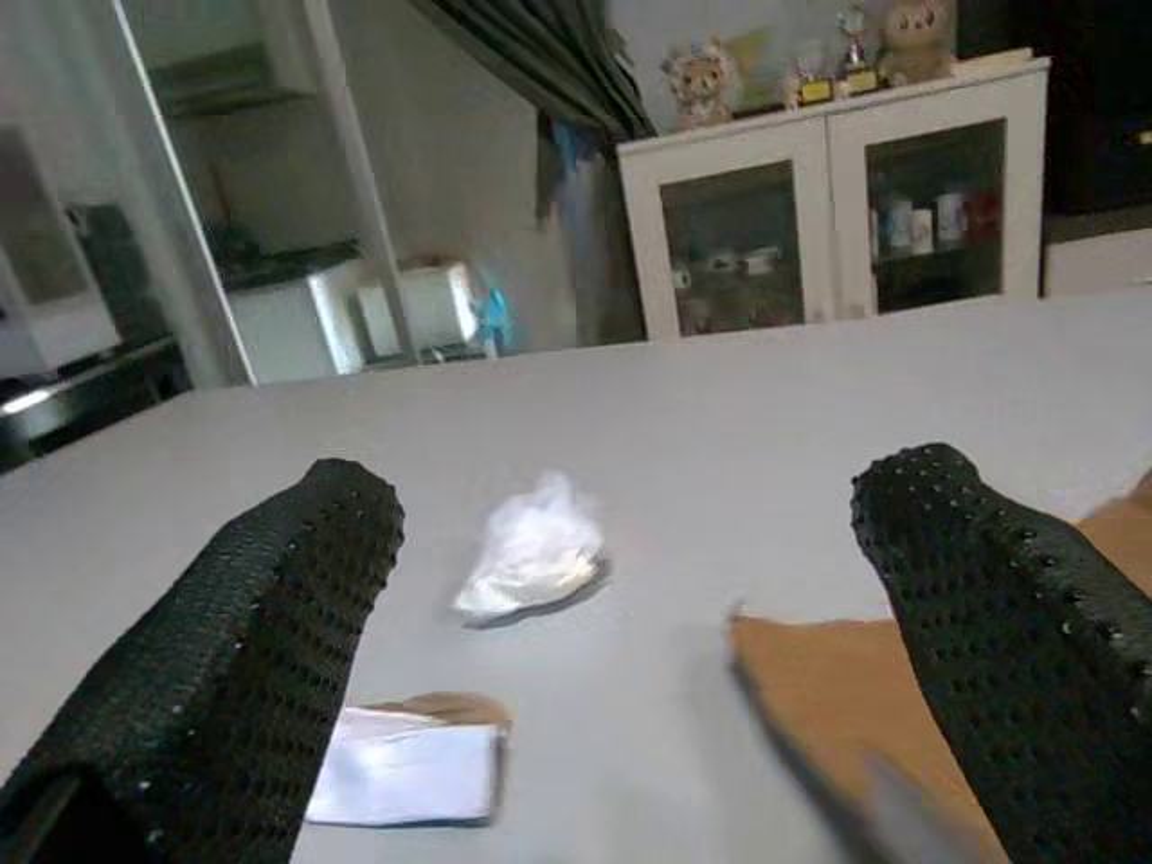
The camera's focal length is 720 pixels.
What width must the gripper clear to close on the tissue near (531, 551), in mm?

45 mm.

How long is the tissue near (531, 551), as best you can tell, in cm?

6.9 cm.

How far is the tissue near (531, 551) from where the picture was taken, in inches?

11.5 in.

